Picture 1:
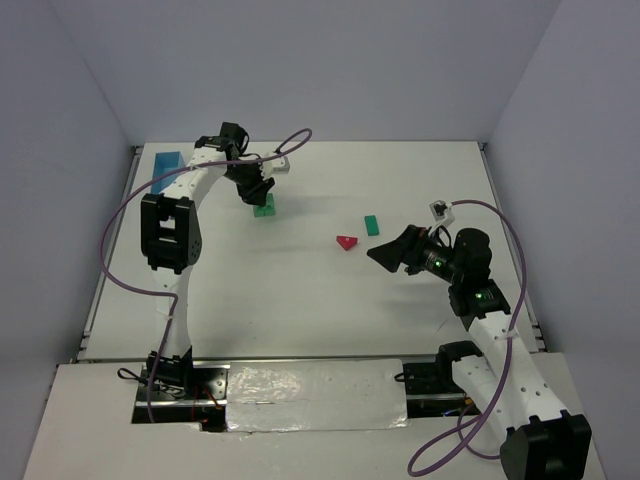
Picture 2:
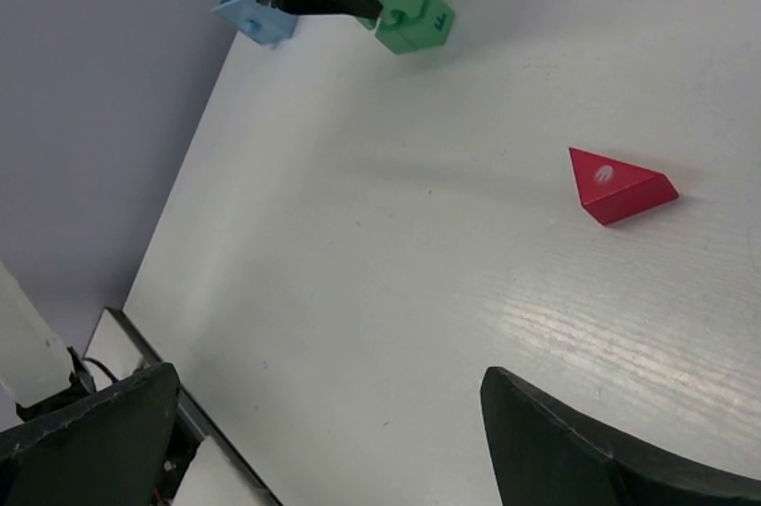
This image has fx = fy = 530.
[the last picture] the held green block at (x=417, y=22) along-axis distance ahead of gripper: 37.7cm.
